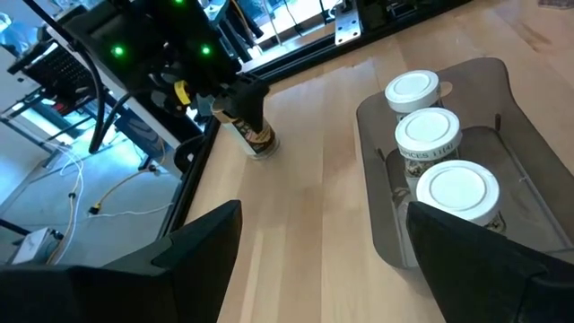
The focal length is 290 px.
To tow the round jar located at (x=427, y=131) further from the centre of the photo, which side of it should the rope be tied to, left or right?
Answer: right
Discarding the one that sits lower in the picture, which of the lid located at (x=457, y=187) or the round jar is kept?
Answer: the round jar
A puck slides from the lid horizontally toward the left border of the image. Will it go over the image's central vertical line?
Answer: yes
